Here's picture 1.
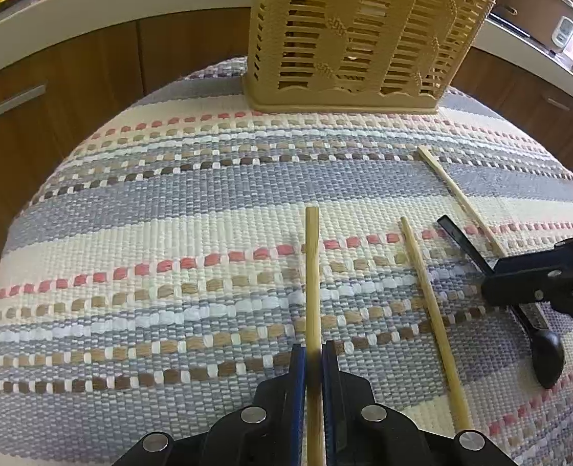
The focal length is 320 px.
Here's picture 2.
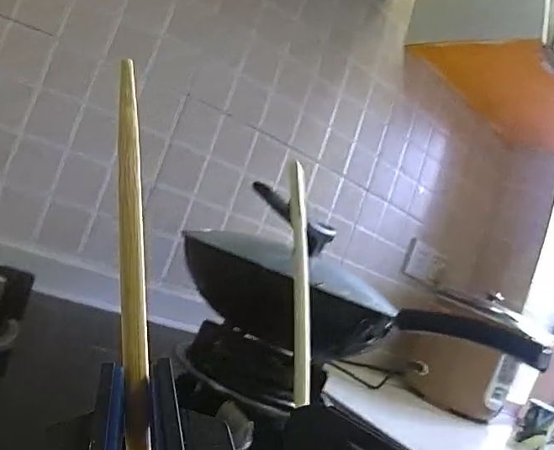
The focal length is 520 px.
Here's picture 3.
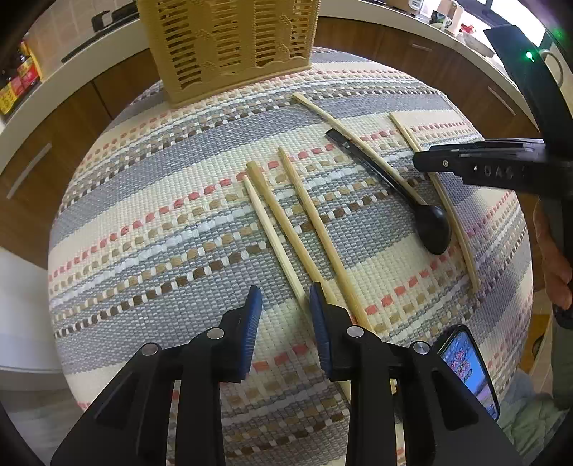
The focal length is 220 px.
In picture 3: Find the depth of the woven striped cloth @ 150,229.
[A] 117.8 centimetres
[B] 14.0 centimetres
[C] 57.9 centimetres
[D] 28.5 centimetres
B
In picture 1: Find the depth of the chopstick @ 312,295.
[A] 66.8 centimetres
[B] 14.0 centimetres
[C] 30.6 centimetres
B
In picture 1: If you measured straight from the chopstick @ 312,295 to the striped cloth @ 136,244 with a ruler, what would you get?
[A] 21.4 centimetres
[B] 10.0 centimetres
B
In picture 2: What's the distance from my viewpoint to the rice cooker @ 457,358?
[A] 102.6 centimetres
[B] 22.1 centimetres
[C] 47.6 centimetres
A
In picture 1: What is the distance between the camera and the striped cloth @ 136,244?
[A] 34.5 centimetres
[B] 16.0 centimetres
B
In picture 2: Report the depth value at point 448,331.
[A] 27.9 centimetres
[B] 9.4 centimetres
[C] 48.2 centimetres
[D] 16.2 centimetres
C
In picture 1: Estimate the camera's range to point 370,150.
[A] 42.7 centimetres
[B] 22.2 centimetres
B
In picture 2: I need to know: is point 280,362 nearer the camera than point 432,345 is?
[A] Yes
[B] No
A
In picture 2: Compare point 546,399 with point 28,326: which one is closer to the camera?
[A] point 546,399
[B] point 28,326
B
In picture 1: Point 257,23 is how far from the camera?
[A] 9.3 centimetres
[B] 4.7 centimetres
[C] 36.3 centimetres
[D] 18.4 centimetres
D
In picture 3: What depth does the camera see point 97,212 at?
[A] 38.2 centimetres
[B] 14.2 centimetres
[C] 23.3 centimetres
B
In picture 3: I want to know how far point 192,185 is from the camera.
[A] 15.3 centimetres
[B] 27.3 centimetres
A
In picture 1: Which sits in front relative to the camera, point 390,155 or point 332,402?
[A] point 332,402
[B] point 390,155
A
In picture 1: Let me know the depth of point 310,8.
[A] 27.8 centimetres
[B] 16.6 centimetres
B
